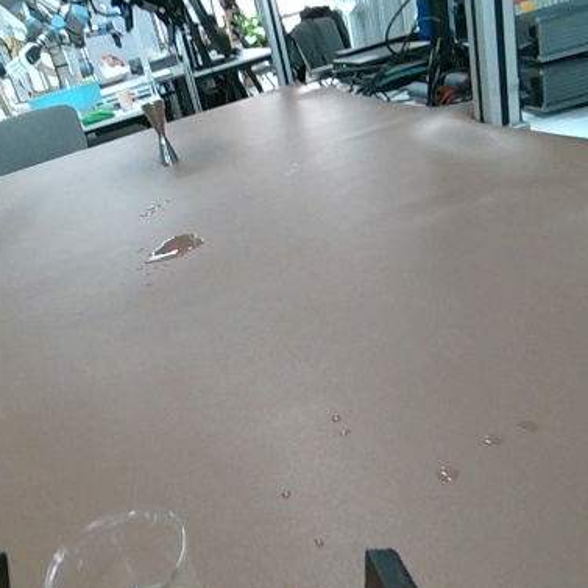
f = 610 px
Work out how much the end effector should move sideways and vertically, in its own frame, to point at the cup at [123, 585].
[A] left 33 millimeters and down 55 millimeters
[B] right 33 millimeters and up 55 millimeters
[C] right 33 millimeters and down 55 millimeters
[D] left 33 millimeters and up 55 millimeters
A
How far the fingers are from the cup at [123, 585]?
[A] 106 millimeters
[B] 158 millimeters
A
